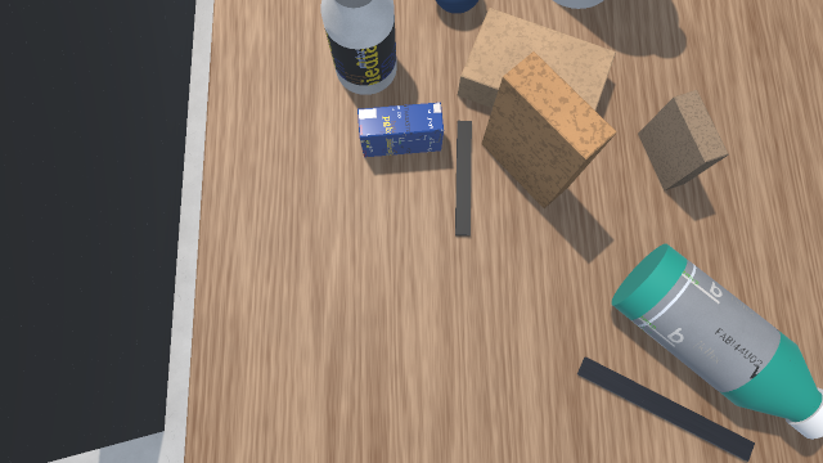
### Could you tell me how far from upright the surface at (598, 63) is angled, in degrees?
90 deg

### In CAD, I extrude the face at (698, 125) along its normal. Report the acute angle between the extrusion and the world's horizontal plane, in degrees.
90 deg

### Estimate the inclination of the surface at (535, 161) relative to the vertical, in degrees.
0 deg

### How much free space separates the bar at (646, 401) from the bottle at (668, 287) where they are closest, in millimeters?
19 mm

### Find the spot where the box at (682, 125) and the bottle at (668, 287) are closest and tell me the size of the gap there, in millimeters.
50 mm

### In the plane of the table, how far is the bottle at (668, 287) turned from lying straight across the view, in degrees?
41 deg

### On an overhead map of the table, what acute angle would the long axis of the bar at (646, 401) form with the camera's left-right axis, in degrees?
27 deg

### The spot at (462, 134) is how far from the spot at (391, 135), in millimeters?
65 mm

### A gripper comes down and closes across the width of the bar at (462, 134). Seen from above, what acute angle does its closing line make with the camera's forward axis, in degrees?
88 deg

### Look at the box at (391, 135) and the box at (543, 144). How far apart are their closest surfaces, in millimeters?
31 mm

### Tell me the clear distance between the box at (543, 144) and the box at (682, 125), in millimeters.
67 mm

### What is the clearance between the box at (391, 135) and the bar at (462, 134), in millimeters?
12 mm

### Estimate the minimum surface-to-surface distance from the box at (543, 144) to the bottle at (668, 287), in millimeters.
73 mm

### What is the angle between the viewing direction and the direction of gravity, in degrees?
13 deg

